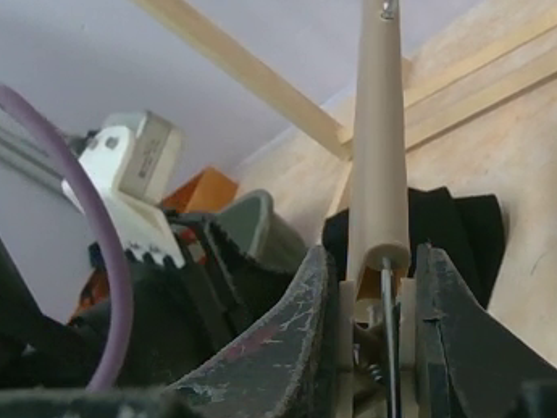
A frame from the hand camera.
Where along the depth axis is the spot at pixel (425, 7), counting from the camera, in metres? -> Around 0.665 m.
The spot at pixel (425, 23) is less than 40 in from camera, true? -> Yes.
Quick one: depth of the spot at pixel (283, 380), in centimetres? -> Around 8.1 cm.
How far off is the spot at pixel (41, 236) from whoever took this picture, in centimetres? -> Around 102.7 cm.
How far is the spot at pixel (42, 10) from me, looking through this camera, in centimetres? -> Around 82.7 cm.
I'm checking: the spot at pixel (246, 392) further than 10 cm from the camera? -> No.
